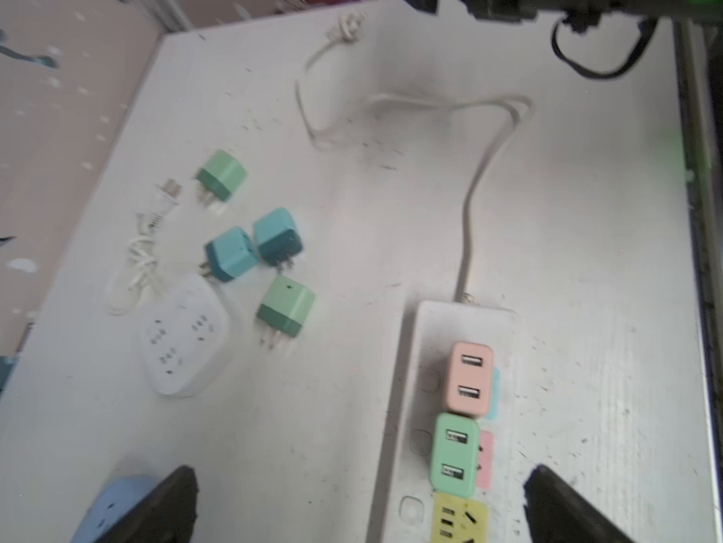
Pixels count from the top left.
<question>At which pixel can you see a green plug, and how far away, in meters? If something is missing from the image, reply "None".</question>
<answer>(452, 452), 0.196 m</answer>
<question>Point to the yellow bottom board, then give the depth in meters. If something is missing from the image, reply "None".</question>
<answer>None</answer>
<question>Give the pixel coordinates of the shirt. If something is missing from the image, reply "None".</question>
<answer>None</answer>
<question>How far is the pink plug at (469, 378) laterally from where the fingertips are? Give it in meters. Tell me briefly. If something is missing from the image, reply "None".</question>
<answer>Roughly 0.070 m to the right for the pink plug at (469, 378).</answer>
